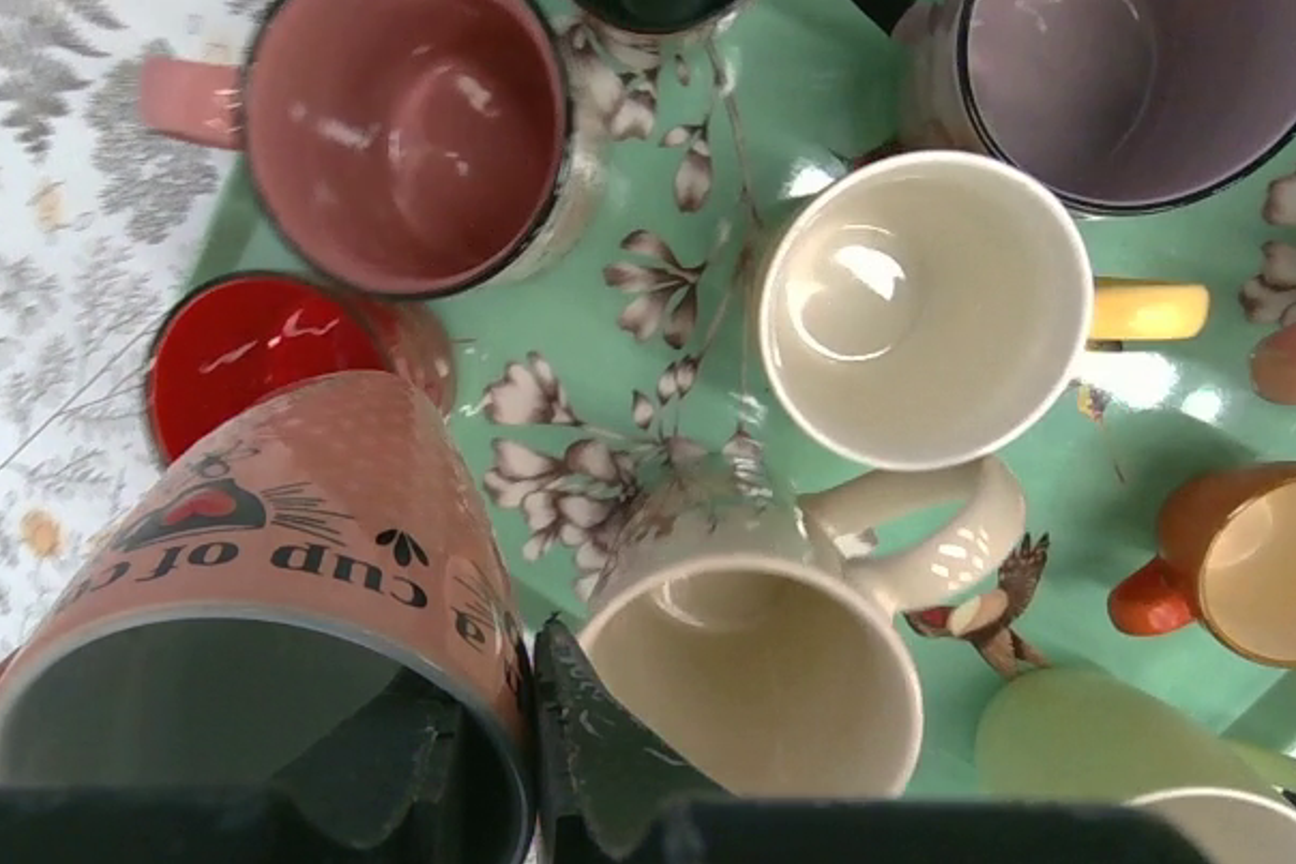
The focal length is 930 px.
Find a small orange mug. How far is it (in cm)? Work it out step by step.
Position in the image: (1284, 567)
Edges: (1263, 464), (1263, 661)
Size in pixels = 661 - 464 = 197 px
Physical size ≈ 6.3 cm
Depth = focal length × physical size / size in pixels = 930 × 6.3 / 197 = 29.7 cm
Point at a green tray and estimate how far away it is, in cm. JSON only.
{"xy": [1164, 416], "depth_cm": 32.9}
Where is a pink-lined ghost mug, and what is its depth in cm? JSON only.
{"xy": [413, 133], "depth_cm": 33.7}
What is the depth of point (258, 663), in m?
0.159
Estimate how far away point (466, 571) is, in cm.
12.1
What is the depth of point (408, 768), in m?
0.083
